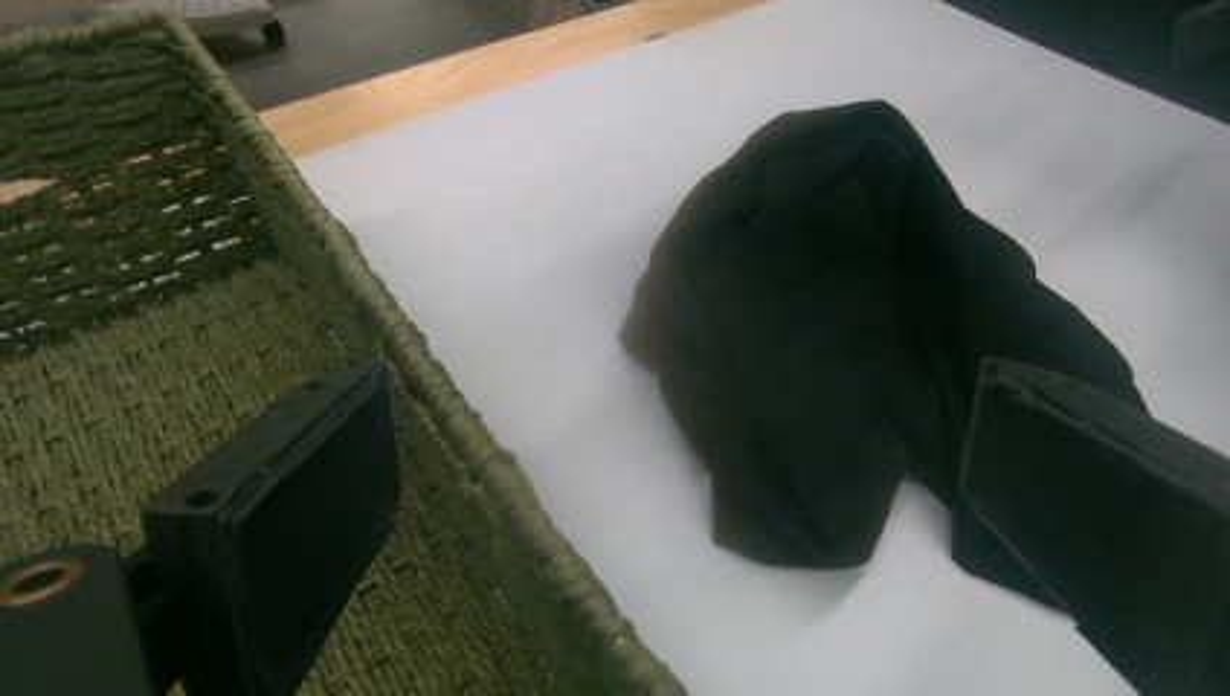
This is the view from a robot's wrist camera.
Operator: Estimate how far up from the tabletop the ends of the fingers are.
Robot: The tool tip's height over the tabletop is 0.141 metres.
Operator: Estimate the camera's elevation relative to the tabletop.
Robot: The camera is 0.233 metres above the tabletop.
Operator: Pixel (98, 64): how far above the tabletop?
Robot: Pixel (98, 64) is 0.108 metres above the tabletop.
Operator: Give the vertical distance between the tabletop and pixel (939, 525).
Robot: Measured up from the tabletop, pixel (939, 525) is at 0.000 metres.
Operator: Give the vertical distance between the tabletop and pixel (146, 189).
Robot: Relative to the tabletop, the height of pixel (146, 189) is 0.057 metres.
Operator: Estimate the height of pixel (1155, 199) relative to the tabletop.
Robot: Relative to the tabletop, the height of pixel (1155, 199) is 0.000 metres.
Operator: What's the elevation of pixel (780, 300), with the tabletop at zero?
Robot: Relative to the tabletop, the height of pixel (780, 300) is 0.075 metres.
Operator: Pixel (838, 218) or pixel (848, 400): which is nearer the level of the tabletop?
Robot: Of pixel (838, 218) and pixel (848, 400), pixel (848, 400) is lower.
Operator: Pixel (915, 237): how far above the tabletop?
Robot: Pixel (915, 237) is 0.090 metres above the tabletop.
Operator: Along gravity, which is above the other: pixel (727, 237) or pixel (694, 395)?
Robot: The one that's higher is pixel (727, 237).
